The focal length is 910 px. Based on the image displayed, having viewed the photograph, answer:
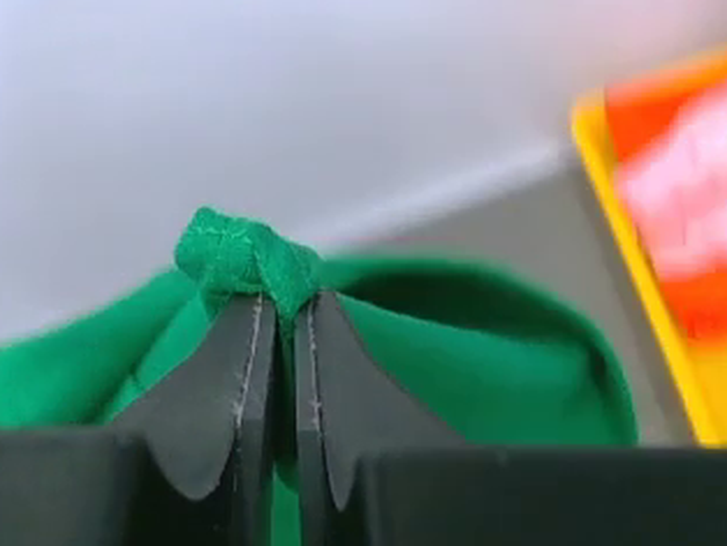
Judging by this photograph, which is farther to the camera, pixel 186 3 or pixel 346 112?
pixel 346 112

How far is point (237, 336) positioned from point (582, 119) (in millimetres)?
722

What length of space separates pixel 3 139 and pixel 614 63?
1.762ft

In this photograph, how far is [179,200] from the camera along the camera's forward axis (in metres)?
0.844

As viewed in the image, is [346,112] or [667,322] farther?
[346,112]

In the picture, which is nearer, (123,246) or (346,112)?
(346,112)

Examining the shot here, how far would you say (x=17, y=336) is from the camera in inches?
37.97

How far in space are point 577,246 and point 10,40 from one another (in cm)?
50.1

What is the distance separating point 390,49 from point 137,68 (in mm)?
210

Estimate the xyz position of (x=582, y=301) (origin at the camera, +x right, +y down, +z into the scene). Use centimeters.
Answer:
(17.8, 2.2, 76.1)

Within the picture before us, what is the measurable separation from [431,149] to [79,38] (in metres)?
0.329

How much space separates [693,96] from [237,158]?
396 mm

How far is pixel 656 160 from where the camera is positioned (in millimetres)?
726

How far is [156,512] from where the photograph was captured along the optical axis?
0.047 m

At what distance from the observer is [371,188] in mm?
866

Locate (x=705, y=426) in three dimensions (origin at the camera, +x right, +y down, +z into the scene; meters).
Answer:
(0.222, 0.099, 0.615)

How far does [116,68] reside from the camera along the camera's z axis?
2.377ft

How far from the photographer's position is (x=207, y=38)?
0.715 meters

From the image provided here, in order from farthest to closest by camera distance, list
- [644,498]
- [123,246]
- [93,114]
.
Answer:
[123,246] → [93,114] → [644,498]

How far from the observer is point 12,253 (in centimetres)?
86.9

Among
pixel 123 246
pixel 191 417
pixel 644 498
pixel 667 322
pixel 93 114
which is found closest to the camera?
pixel 644 498

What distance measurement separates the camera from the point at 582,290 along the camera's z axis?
767 millimetres

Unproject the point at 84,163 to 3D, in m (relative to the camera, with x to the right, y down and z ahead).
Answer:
(-0.252, -0.099, 0.797)
